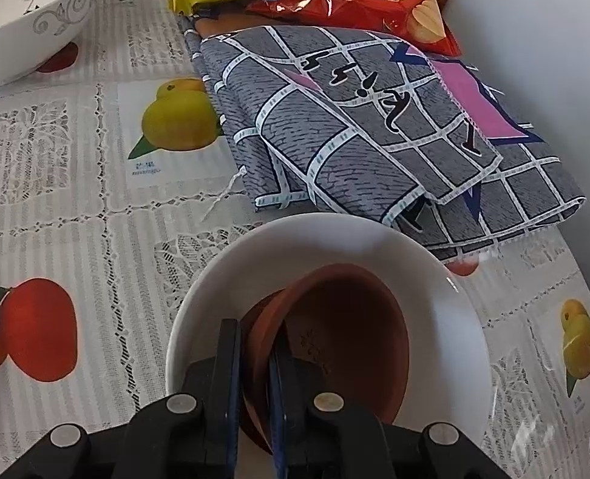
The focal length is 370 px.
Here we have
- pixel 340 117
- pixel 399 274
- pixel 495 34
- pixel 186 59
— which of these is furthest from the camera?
pixel 495 34

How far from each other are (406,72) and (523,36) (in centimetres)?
27.2

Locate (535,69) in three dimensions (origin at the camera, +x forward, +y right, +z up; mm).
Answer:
(364, 310, 209)

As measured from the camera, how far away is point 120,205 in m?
0.188

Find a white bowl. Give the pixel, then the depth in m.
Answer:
[439,281], 0.148 m

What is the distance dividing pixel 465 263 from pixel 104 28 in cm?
35.6

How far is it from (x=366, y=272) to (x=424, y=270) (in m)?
0.037

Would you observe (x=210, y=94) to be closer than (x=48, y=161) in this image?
No

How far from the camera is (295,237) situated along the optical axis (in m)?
0.143

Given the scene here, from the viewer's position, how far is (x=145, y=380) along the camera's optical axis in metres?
0.149

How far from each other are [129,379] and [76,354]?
0.028m

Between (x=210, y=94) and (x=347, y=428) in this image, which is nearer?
(x=347, y=428)

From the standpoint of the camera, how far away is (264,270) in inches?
5.51

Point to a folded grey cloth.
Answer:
(378, 130)

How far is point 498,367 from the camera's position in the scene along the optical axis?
0.197m

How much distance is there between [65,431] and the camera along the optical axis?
0.191 feet

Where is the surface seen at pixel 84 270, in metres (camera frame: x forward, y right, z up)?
(0.165, -0.105, -0.016)

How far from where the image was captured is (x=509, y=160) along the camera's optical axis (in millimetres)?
253

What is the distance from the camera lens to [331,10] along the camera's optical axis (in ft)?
0.971
